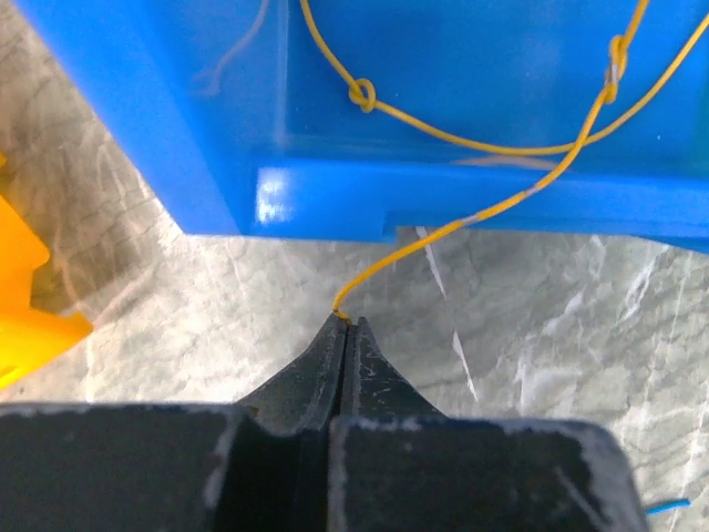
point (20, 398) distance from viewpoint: 15.8 cm
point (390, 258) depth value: 14.2 cm
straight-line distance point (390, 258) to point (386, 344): 3.2 cm
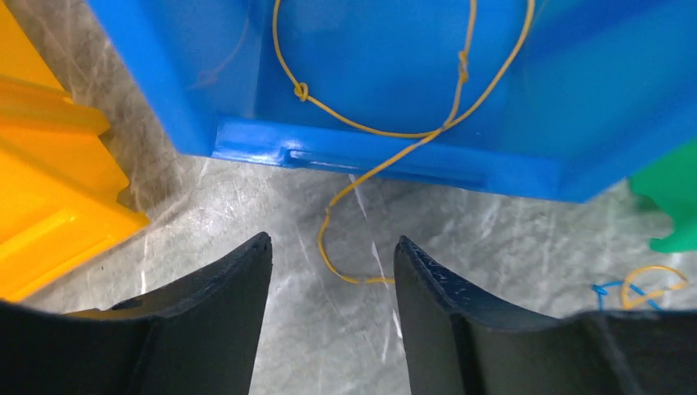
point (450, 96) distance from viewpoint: 17.8 cm
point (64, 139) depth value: 14.1 cm
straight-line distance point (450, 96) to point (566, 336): 15.8 cm
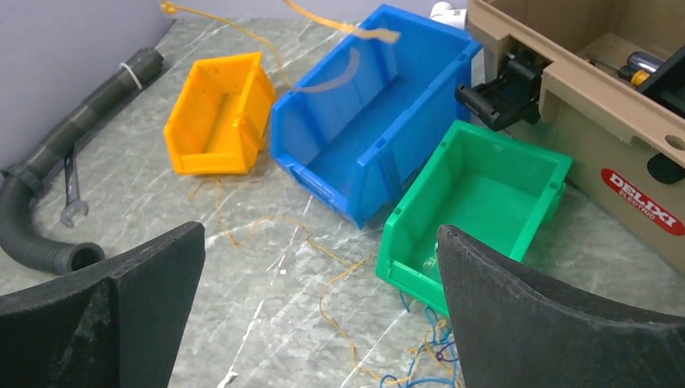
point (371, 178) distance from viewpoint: 41.7 cm
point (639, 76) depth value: 46.2 cm
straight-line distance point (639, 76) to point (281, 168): 45.3 cm
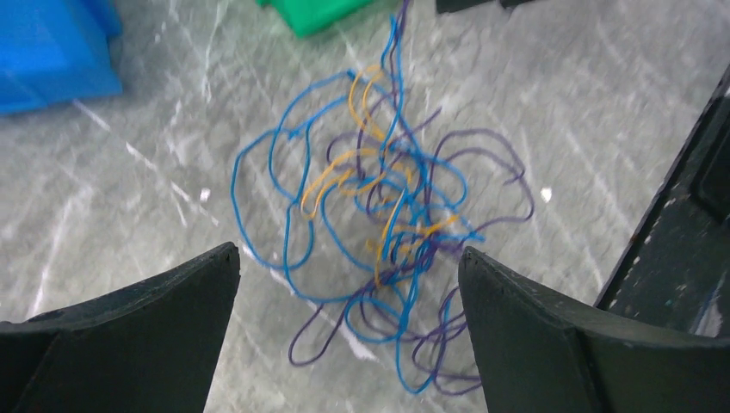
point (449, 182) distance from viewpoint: 26.9 cm
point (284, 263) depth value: 23.8 cm
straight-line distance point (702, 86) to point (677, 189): 11.1 cm
